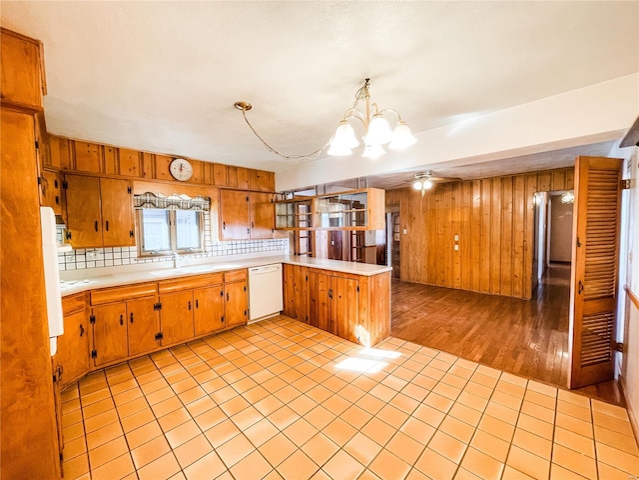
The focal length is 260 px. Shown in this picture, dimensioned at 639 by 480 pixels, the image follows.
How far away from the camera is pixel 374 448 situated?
1.78 meters

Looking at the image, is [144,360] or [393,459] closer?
[393,459]

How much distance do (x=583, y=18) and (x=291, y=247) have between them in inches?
185

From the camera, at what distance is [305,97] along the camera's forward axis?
216 cm

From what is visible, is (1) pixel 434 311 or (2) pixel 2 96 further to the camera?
(1) pixel 434 311

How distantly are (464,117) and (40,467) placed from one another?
157 inches

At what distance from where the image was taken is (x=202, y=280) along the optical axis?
11.5ft

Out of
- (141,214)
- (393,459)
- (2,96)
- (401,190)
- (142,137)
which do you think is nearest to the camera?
(2,96)

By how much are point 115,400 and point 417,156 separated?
12.6ft

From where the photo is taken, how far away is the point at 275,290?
4.34m

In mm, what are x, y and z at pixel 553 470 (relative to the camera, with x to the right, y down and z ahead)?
(1427, 1402, 1602)

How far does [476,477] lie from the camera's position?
1560 mm

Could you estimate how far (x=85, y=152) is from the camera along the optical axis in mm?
3059

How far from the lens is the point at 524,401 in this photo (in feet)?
7.29

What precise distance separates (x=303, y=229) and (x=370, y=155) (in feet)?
8.12

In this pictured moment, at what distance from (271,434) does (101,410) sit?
4.92 ft

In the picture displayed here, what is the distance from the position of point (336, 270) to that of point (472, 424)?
208cm

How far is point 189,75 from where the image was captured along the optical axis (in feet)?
6.00

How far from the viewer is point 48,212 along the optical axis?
1512 millimetres

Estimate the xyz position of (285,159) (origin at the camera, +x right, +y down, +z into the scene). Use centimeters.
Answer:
(-53, -124, 405)

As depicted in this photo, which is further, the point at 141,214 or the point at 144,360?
the point at 141,214

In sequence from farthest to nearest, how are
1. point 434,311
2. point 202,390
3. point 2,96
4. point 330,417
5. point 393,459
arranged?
point 434,311 > point 202,390 > point 330,417 > point 393,459 > point 2,96

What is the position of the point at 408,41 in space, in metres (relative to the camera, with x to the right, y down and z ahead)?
(0.52, -1.14, 1.52)
